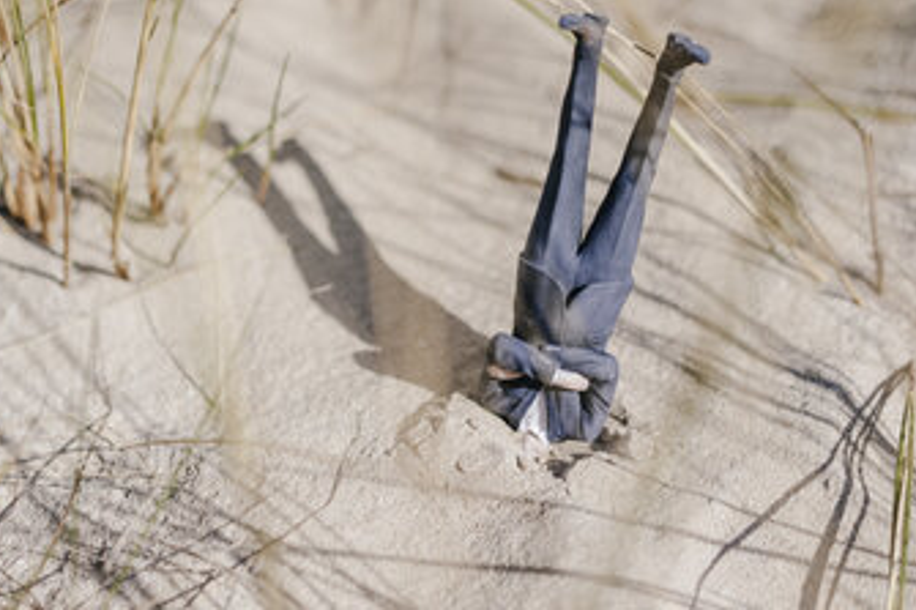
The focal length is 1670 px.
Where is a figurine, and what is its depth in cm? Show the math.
Position in the image: (575, 266)
Edge pixels: (537, 441), (602, 20)
Apparent size = sqrt((602 - 537)**2 + (441 - 20)**2) = 426 px
True size ~ 15.0 cm
Depth = focal length * true size / apparent size = 1670 * 15.0 / 426 = 58.8 cm
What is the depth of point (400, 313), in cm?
67.3
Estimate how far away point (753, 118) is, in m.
0.74
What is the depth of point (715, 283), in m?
0.67
